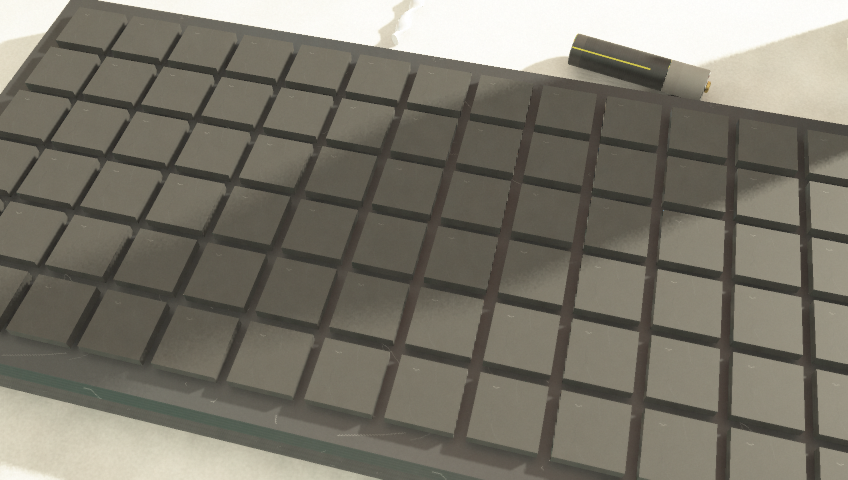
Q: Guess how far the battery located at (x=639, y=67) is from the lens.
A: 24.8 cm from the camera.
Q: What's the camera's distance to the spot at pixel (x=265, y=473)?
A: 18.6 cm from the camera.
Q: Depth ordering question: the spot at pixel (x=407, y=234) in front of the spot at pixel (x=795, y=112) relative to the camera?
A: Yes
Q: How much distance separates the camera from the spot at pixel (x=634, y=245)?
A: About 20.1 cm from the camera.
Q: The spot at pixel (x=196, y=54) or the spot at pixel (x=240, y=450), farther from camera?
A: The spot at pixel (x=196, y=54) is further away.
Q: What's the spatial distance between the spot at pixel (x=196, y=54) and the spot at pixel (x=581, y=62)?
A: Somewhere around 12.2 cm.
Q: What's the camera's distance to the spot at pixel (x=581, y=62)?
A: It's about 25.4 cm away.
